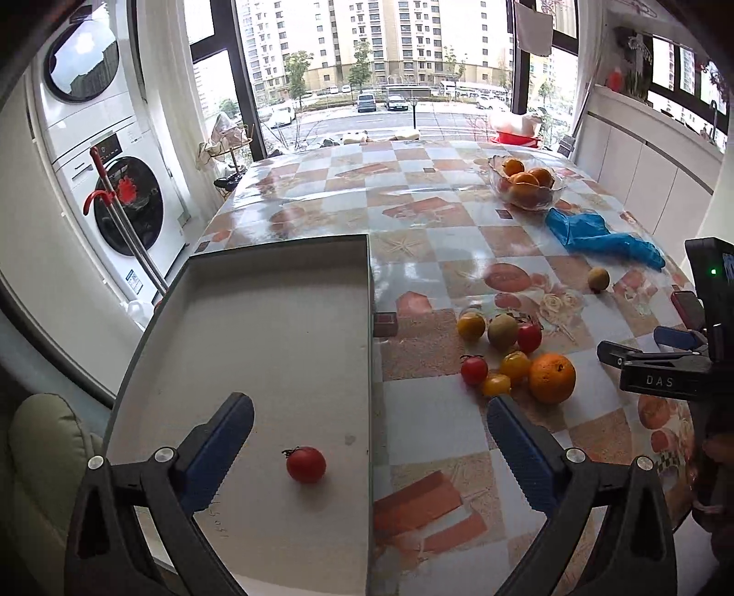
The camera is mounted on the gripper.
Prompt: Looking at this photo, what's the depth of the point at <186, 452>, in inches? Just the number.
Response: 2.5

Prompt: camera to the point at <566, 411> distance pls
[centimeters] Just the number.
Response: 16.5

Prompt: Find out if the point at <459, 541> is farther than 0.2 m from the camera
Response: No

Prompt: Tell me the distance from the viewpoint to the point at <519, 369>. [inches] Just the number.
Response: 7.0

